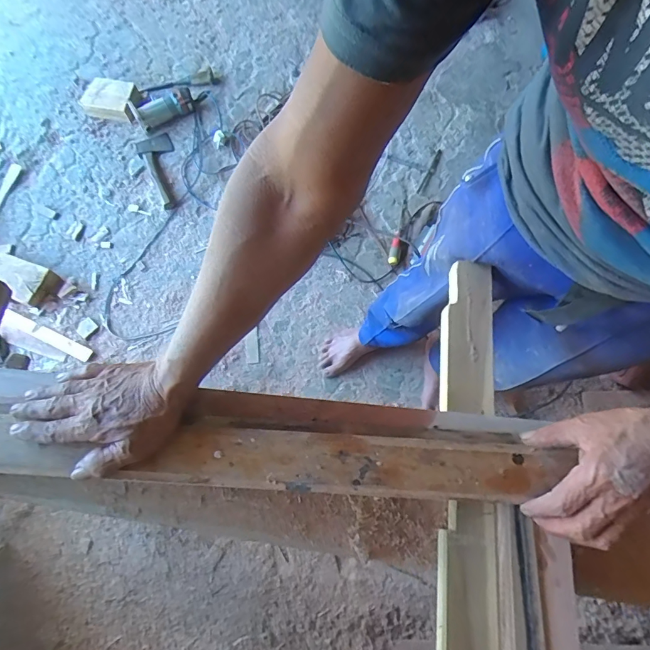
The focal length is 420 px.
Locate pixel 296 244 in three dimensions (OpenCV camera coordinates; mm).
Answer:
(-22, -62, 323)

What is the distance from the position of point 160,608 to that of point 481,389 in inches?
38.81

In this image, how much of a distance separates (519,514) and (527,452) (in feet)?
0.201

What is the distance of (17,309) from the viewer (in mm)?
1221

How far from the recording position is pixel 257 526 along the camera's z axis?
475mm

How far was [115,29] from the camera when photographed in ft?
4.949

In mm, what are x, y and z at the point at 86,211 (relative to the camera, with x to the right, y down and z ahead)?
(-756, -359, 1341)

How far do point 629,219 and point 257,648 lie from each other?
1.131m

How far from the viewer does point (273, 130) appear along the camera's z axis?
11.35 inches

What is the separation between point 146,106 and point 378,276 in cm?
92.1

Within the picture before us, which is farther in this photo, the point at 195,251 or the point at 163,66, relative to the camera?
the point at 163,66

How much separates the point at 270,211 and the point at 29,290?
120.4 cm

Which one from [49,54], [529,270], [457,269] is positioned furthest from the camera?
[49,54]

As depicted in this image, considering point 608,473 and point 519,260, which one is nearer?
point 608,473

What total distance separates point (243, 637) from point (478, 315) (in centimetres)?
95.6

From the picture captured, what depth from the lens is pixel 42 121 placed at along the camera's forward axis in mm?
1424

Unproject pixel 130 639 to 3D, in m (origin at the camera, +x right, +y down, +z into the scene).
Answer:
(-0.459, 0.743, 1.001)

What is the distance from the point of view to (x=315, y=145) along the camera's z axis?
0.262 m

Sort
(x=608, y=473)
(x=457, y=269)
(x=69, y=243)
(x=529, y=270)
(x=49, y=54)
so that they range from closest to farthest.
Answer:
(x=608, y=473) → (x=529, y=270) → (x=457, y=269) → (x=69, y=243) → (x=49, y=54)

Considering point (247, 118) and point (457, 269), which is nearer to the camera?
point (457, 269)

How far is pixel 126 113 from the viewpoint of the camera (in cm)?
140.9

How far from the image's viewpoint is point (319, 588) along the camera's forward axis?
1005 millimetres

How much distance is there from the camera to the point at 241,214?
31.0 cm
